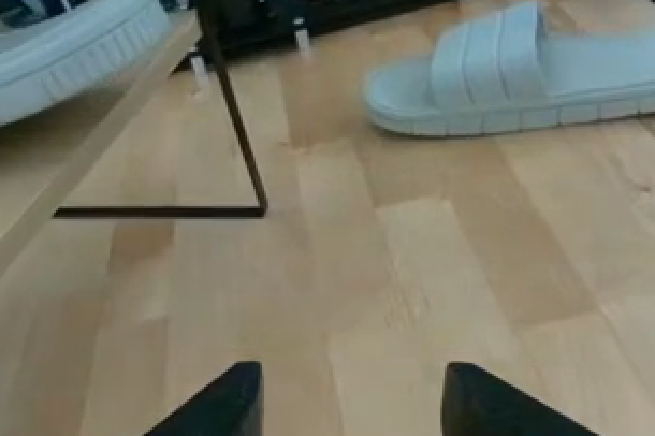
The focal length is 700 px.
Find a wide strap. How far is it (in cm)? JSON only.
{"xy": [484, 65], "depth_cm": 45.9}
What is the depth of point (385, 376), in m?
0.356
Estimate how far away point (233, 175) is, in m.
0.536
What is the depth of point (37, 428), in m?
0.383
